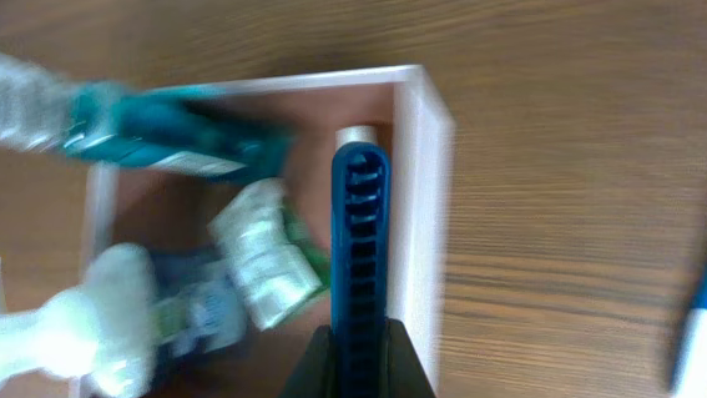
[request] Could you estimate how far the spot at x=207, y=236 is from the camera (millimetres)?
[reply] 314
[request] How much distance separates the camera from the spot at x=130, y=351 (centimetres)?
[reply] 19.8
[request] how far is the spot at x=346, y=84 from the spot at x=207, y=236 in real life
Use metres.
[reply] 0.187
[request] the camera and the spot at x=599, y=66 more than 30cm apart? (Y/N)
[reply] N
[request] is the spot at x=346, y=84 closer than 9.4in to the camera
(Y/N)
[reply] Y
